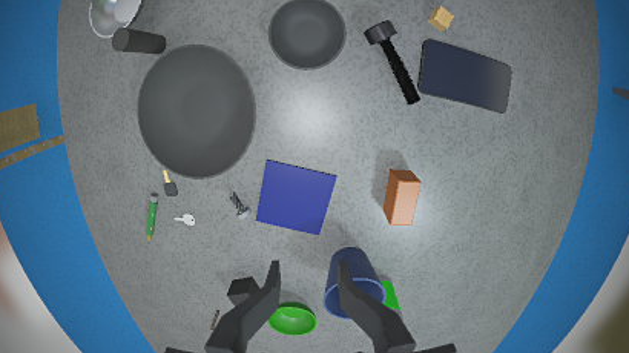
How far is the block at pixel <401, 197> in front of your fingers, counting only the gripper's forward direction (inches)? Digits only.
6.6
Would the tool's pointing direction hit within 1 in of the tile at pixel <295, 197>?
nope
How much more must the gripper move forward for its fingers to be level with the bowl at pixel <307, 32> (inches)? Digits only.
8.4
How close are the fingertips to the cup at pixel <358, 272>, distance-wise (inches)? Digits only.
8.1
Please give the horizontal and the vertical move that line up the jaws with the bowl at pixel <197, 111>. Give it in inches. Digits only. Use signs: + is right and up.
[-6.0, +3.0]
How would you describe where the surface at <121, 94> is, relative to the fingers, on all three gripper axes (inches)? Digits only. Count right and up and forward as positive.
[-11.7, +4.6, +9.1]
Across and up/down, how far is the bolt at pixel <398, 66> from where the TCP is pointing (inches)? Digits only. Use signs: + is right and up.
[+4.3, +5.3]
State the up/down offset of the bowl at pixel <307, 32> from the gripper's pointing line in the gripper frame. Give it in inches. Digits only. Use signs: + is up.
+6.9
